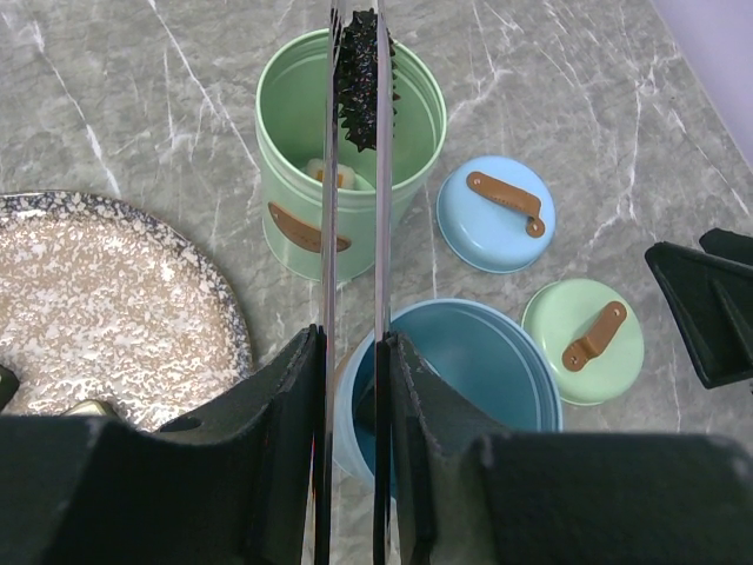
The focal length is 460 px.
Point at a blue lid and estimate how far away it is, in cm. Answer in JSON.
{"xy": [485, 197], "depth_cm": 40.1}
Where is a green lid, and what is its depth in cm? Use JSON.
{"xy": [577, 317], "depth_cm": 39.1}
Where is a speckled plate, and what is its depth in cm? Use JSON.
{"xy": [119, 314], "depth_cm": 33.1}
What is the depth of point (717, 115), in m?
0.528
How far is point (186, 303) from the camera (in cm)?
34.2
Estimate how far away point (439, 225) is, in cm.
41.1
